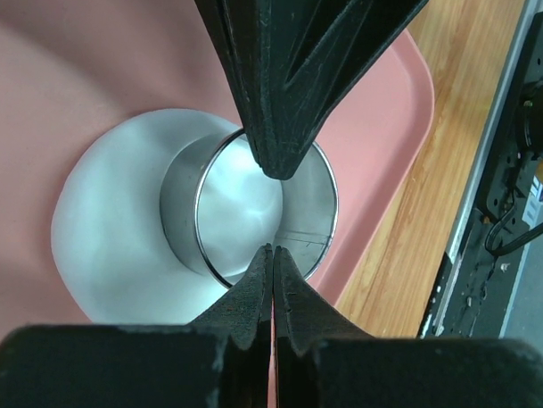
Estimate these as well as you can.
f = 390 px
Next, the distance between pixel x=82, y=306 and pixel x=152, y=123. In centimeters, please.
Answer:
7.4 cm
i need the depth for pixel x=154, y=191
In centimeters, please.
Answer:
15.2 cm
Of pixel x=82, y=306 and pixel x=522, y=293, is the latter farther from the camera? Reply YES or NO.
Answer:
YES
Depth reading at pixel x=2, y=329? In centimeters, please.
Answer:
13.6 cm
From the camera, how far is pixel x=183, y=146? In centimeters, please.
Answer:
16.4 cm
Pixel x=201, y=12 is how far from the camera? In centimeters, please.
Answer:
11.2 cm
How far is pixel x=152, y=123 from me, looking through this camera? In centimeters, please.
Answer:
15.7 cm
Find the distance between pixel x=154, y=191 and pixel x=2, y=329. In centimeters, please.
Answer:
7.2 cm
